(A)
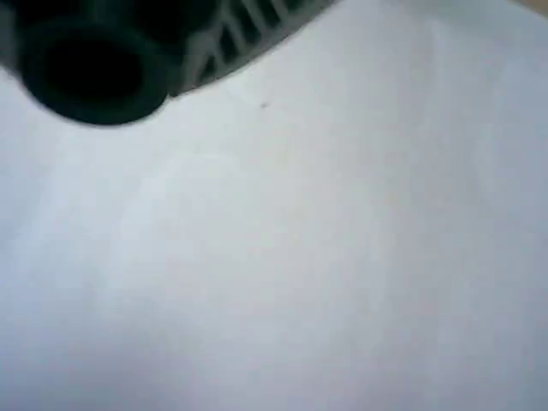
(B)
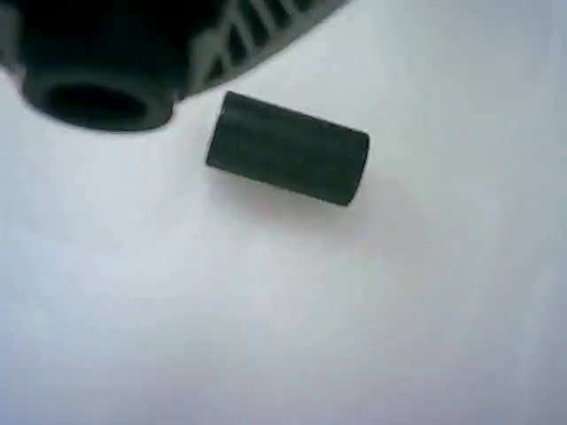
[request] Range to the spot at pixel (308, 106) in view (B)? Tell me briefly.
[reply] It's 21.0cm away.
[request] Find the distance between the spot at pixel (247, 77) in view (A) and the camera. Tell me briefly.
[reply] Around 15.9cm.
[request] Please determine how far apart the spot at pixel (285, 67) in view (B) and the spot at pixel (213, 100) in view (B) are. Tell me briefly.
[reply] About 4.1cm.
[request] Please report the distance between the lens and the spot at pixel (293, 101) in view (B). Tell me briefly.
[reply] Around 20.9cm.
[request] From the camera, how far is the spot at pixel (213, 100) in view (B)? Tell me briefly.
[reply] Maybe 20.8cm.
